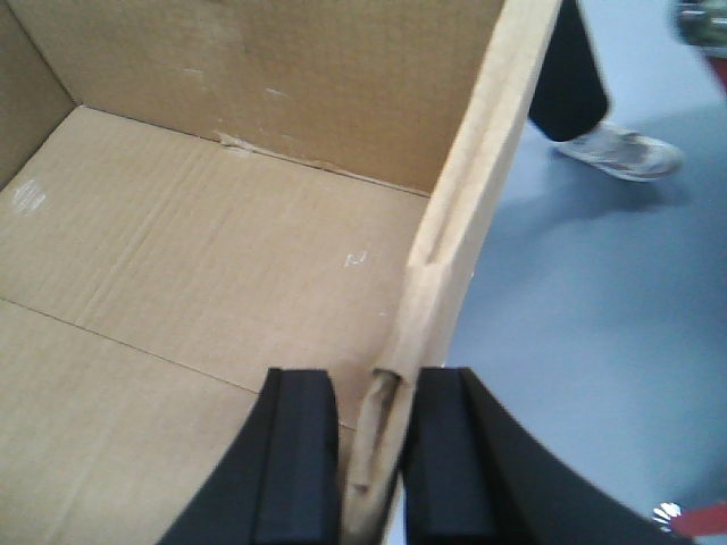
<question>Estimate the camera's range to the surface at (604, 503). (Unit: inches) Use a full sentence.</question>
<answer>The estimated depth of the surface at (604, 503) from the camera is 2.8 inches.</answer>
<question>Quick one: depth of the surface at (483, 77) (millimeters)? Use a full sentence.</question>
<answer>The distance from the camera to the surface at (483, 77) is 135 millimeters.</answer>
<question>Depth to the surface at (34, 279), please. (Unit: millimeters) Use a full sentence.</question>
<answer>The z-distance from the camera to the surface at (34, 279) is 343 millimeters.</answer>
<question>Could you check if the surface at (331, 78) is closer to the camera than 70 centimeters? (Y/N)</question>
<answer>Y</answer>
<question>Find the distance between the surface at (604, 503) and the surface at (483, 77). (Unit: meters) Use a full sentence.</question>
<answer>The straight-line distance between the surface at (604, 503) and the surface at (483, 77) is 0.096 meters.</answer>
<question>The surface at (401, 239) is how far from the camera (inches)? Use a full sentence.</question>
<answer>Looking through the camera, the surface at (401, 239) is about 12.9 inches away.</answer>
